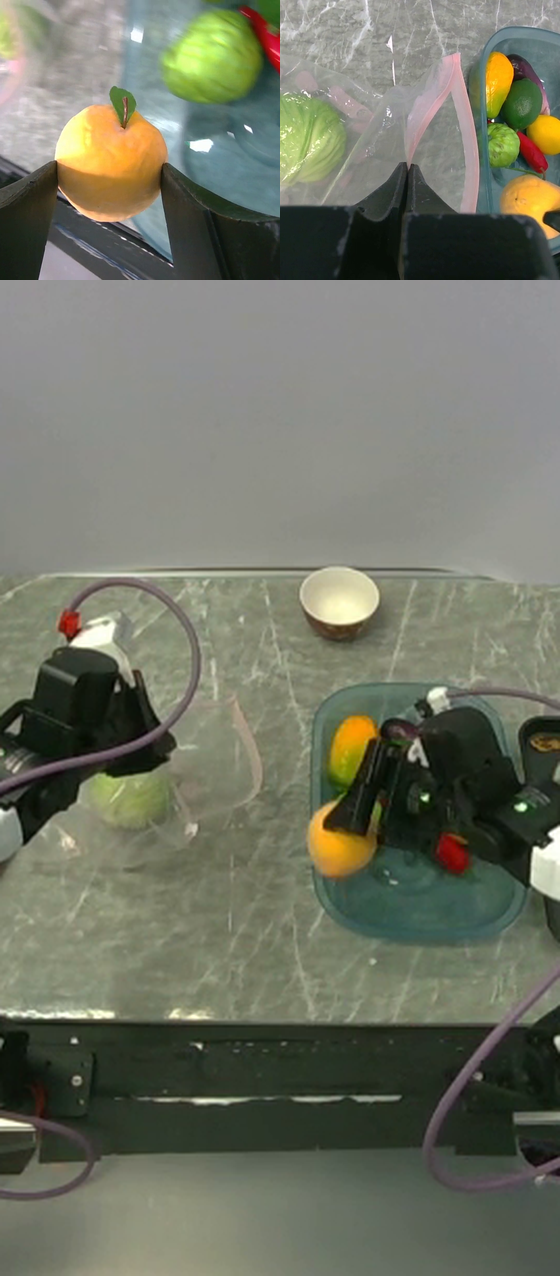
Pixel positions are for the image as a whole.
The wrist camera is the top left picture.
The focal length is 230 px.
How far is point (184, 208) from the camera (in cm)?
9.2
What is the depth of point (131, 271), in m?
0.368
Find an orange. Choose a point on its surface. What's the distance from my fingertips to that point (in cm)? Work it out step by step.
Where the fingertips would meet: at (108, 167), depth ≈ 14.9 cm
Orange: at (110, 160), depth ≈ 12.5 cm
Ahead = object depth − fingertip depth = 12.5 − 14.9 = -2.4 cm
Right of the fingertips ≈ 0.1 cm
Down from the fingertips ≈ -0.7 cm
Total distance = √(ahead² + right² + down²) = √((-2.4)² + 0.1² + (-0.7)²) = 2.5 cm
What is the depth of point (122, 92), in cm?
14.9
